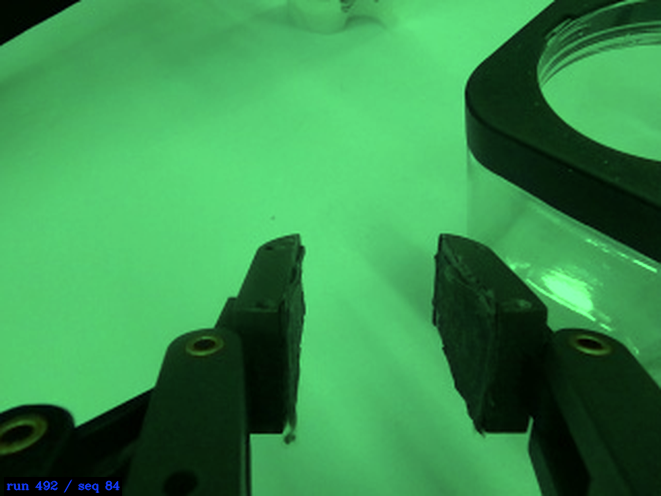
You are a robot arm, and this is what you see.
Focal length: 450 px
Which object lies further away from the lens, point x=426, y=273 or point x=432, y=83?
point x=432, y=83
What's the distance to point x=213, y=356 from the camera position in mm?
68
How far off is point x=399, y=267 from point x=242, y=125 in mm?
129
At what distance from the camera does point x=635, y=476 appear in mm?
47
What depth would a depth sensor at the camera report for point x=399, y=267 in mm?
177
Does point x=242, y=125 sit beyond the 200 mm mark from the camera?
Yes.
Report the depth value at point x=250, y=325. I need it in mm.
73
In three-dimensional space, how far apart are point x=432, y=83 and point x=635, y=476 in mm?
213
